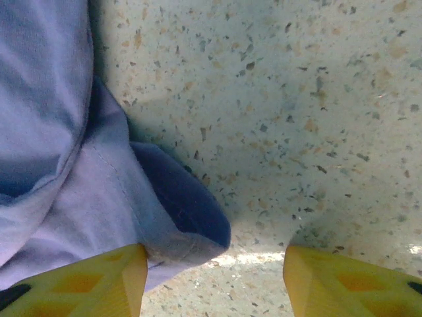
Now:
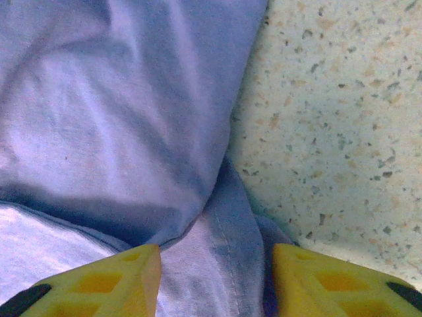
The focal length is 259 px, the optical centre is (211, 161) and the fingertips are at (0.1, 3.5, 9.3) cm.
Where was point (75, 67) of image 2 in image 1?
out of view
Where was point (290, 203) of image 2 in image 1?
[172, 124]
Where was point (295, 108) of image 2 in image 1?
[153, 19]
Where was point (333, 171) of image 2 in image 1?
[201, 77]
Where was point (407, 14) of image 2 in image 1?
out of view
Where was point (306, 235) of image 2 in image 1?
[194, 155]
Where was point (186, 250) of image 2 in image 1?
[77, 193]
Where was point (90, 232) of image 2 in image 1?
out of view
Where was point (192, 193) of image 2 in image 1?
[62, 129]
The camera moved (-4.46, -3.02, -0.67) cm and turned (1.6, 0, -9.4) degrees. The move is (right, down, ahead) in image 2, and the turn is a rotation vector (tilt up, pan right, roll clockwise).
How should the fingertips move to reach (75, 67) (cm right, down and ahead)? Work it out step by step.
Same point in image 1: out of view, so can't triangulate
Depth ≈ 11.2 cm
Right of the camera = (x - centre x) * depth / focal length = (75 - 211) * 11.2 / 259 = -5.9 cm
Down from the camera = (y - centre y) * depth / focal length = (67 - 161) * 11.2 / 259 = -4.1 cm
From the fingertips = (right, down, depth) - fingertips = (-5.9, -4.1, 11.2) - (0.1, 3.5, 9.3) = (-6.0, -7.6, 1.9) cm
If I closed now, would that point be between the fingertips? no
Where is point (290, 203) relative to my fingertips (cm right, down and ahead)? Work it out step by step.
Same point in image 1: (172, 124)
Lens distortion: small
Without the rotation = (172, 124) rotated by (-1.6, 0, 9.4) degrees = (178, 125)
Shift in x = 178 - 290 = -112 px
Pixels from centre = 178 - 211 = -33 px
Depth = (focal length * move right - pixels from centre * move ahead) / shift = (259 * (-4.46) - (-33) * (-0.67)) / (-112) = (-1155.14 - 22.11) / (-112) = -1177.25 / (-112) = 10.5 cm
Right of the camera = (x - centre x) * depth / focal length = (290 - 211) * 10.5 / 259 = 3.2 cm
Down from the camera = (y - centre y) * depth / focal length = (203 - 161) * 10.5 / 259 = 1.7 cm
From the fingertips = (right, down, depth) - fingertips = (3.2, 1.7, 10.5) - (0.1, 3.5, 9.3) = (3.1, -1.8, 1.2) cm
If I closed now, would that point be between the fingertips? no
